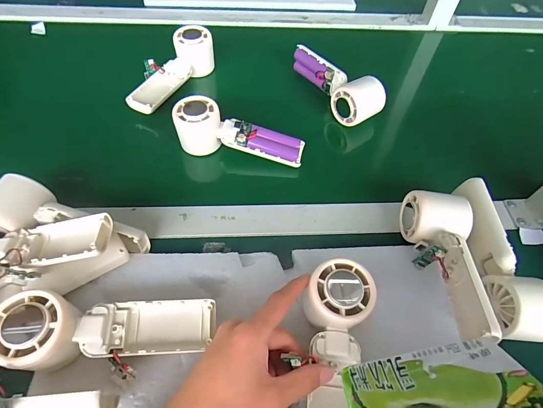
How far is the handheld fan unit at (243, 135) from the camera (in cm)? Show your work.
Endpoints: (174, 126), (304, 141)
True size ≈ 16.6 cm
Apparent size = √((304 - 174)² + (141 - 126)²) = 131 px
Focal length ≈ 340 px
Depth = focal length · true size / apparent size = 340 · 16.6 / 131 = 43.1 cm
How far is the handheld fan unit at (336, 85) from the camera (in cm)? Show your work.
Endpoints: (293, 64), (384, 105)
True size ≈ 14.8 cm
Apparent size = √((384 - 293)² + (105 - 64)²) = 100 px
Depth = focal length · true size / apparent size = 340 · 14.8 / 100 = 50.3 cm
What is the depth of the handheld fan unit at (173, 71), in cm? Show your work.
Endpoints: (207, 28), (143, 114)
True size ≈ 15.4 cm
Apparent size = √((207 - 143)² + (114 - 28)²) = 107 px
Depth = focal length · true size / apparent size = 340 · 15.4 / 107 = 48.9 cm
